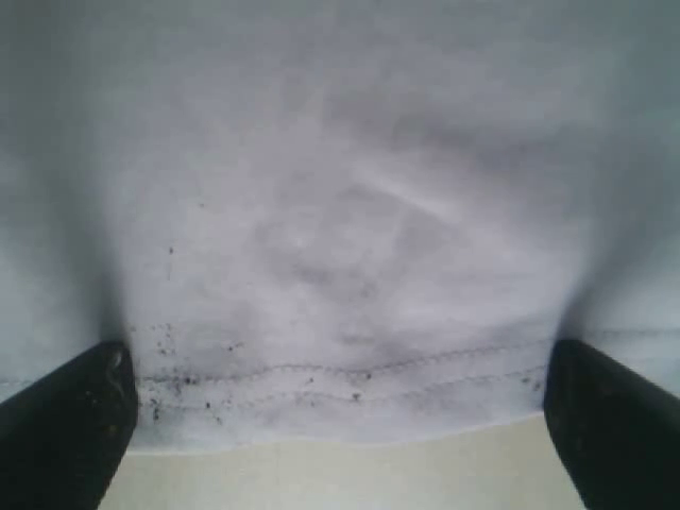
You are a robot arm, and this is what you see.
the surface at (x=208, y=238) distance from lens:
0.111 m
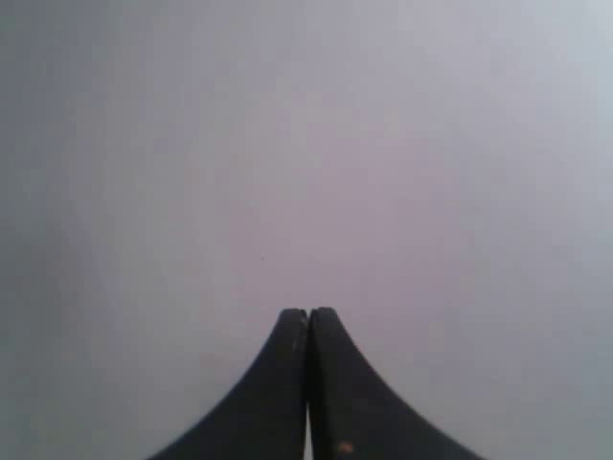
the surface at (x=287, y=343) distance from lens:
0.096 m
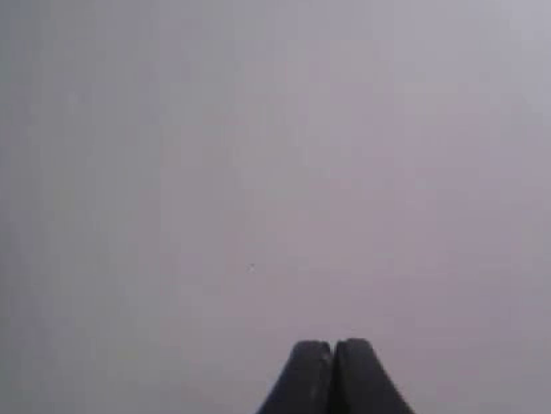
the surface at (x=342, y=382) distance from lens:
0.098 m
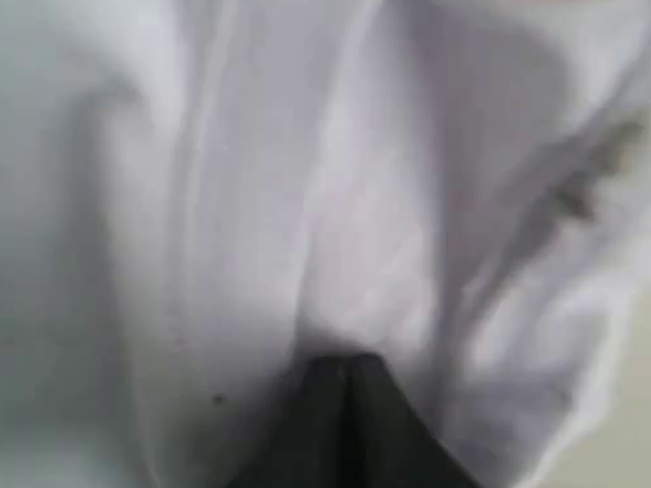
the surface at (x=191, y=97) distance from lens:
0.104 m
